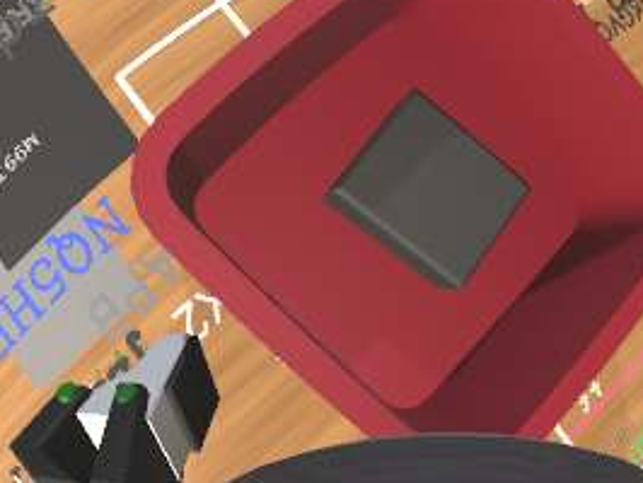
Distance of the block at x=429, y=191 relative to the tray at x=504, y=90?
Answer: approx. 0.041 meters
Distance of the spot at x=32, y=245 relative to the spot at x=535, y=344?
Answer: approx. 0.127 meters
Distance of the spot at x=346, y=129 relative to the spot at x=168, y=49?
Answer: approx. 0.053 meters
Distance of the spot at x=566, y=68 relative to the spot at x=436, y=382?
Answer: approx. 0.086 meters
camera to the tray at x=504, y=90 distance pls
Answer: approx. 0.137 meters
